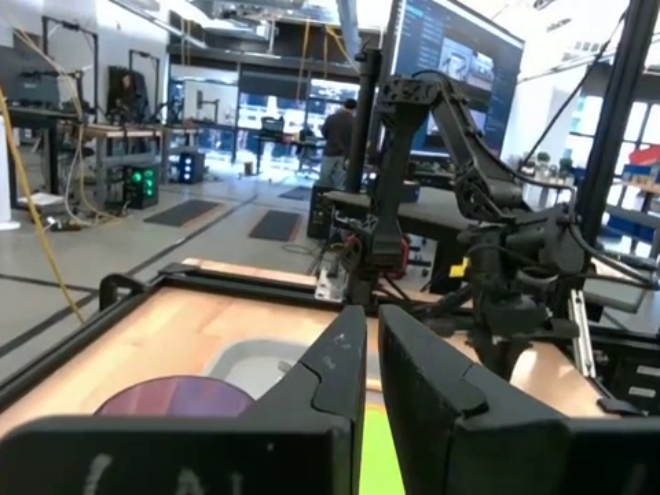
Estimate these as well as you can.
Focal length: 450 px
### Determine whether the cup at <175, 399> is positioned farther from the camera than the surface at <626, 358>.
No.

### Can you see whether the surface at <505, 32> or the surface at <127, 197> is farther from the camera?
The surface at <127, 197>.

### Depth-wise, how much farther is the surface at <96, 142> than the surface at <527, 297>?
354 cm.

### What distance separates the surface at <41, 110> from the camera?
360 cm.

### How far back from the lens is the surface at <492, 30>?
134 cm.

